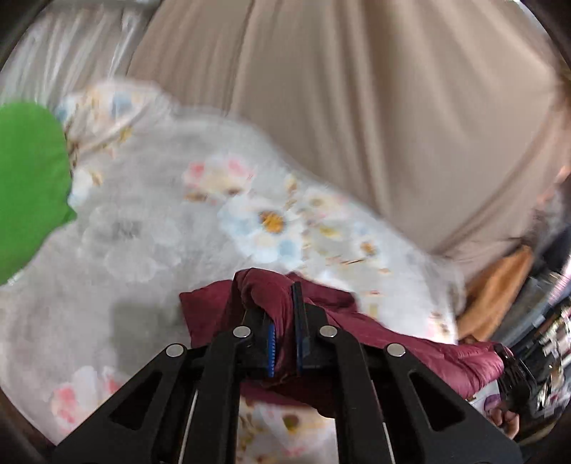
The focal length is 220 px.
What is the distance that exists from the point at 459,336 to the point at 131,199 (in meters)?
1.275

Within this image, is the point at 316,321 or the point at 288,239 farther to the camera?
the point at 288,239

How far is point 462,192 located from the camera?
0.546m

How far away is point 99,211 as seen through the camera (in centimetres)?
33.8

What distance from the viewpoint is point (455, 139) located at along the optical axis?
17.25 inches

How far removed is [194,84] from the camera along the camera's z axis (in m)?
0.508

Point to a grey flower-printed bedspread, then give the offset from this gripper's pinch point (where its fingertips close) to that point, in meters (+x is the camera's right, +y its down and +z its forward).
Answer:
[150,200], offset (-0.302, -0.108, 0.295)

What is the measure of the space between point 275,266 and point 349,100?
45.2 centimetres

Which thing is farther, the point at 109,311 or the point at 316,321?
the point at 109,311

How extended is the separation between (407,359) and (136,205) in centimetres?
51.1

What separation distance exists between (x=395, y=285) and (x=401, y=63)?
657 millimetres

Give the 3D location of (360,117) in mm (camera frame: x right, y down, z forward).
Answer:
(198, -300, 493)

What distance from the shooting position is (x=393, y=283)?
25.34 inches

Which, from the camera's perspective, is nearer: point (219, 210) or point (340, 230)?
point (219, 210)

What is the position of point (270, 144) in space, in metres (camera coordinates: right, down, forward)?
(-0.043, -0.271, 0.638)

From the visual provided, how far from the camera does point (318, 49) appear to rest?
1.287 feet

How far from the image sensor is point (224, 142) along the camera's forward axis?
57.3cm

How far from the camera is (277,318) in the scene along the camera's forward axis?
96mm
